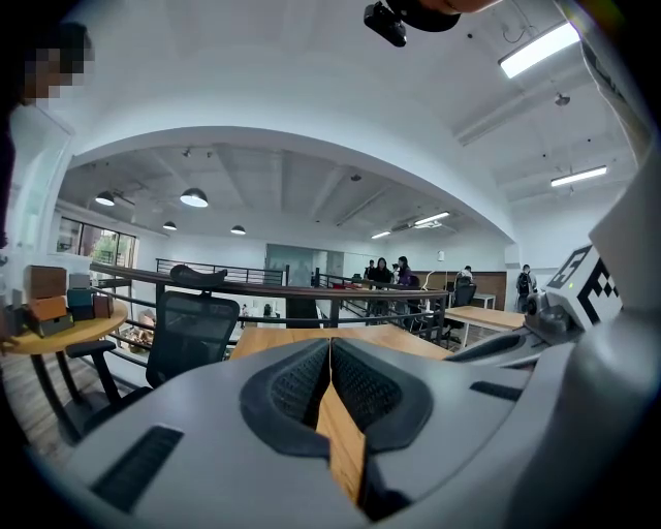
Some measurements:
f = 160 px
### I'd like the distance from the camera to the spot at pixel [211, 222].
Around 5.454 m

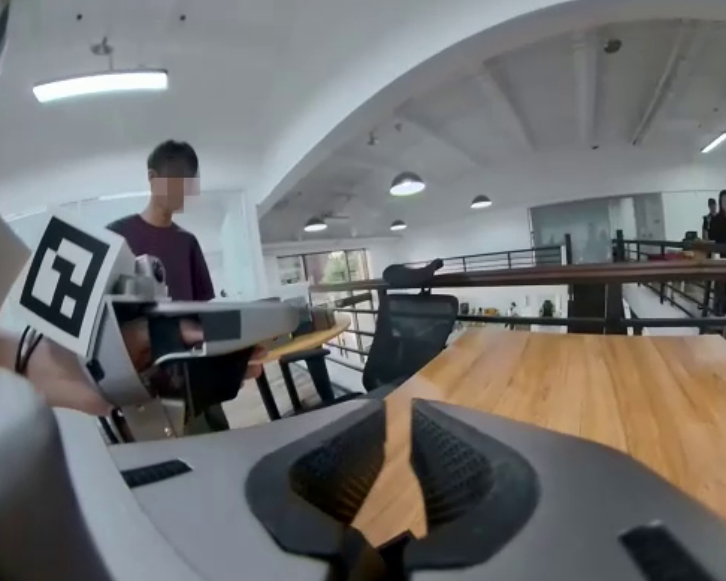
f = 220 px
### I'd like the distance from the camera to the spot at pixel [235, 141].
Around 2.750 m

